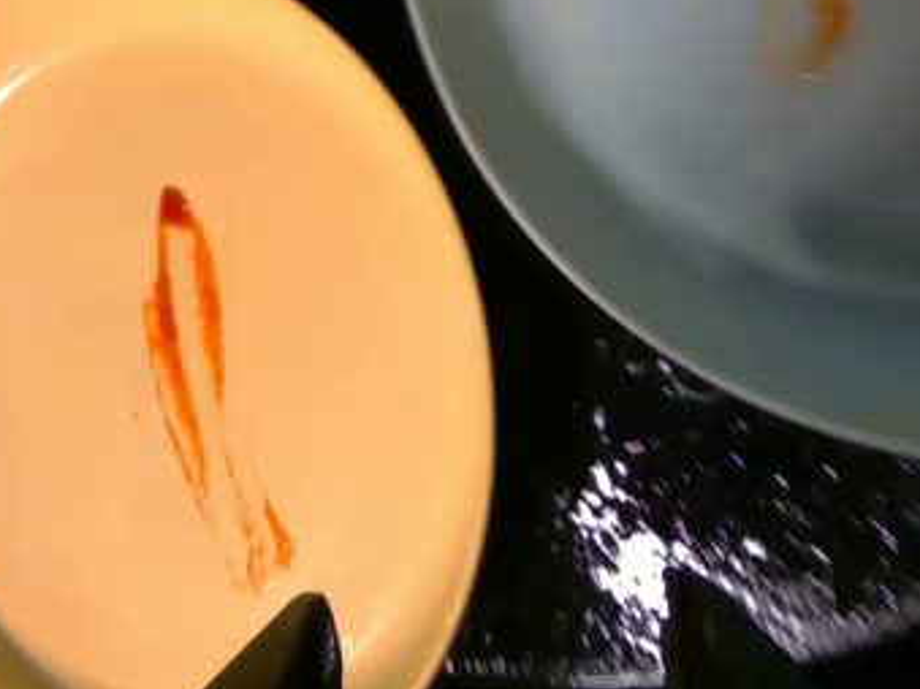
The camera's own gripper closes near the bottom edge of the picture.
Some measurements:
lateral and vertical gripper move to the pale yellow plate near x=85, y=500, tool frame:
left by 0.095 meters and down by 0.053 meters
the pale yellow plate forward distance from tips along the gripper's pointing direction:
0.103 meters
